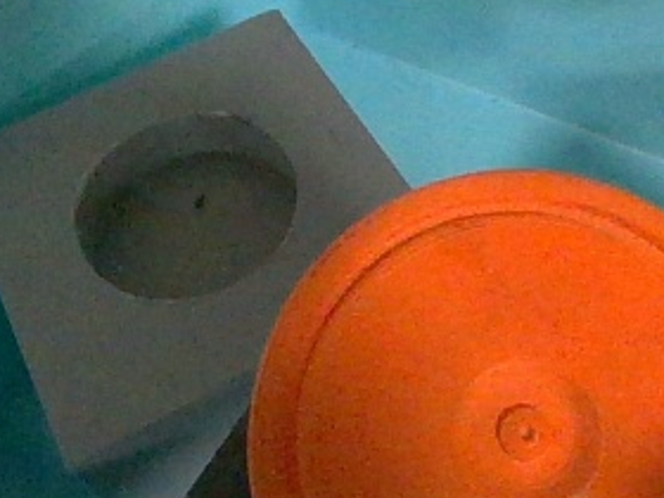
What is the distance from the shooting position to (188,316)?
201 millimetres

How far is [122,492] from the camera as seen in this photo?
0.645 feet

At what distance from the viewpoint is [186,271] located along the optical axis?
217 millimetres

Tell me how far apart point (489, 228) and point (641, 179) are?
0.24 m

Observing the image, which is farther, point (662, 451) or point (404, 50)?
point (404, 50)

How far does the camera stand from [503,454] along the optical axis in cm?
7.7

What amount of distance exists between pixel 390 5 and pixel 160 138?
0.12 meters

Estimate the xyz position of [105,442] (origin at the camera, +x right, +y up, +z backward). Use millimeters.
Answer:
(-44, -37, -188)

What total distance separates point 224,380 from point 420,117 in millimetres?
162

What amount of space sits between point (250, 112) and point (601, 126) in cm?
13.7

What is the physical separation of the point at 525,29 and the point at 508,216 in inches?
8.98

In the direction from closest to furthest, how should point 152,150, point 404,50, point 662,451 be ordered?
point 662,451
point 152,150
point 404,50

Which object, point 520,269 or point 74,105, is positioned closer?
point 520,269

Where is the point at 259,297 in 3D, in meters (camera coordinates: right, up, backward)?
(-0.015, -0.010, -0.201)

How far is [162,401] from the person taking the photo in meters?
0.19

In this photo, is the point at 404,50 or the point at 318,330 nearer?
the point at 318,330

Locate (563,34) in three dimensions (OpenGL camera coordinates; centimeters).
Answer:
(7.2, 6.7, -28.7)

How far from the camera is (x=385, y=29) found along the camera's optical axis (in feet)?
1.08

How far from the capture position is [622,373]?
0.08 meters

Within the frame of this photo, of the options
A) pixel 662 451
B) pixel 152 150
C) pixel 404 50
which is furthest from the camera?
pixel 404 50

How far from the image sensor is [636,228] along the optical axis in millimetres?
80

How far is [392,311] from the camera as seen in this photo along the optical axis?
80mm
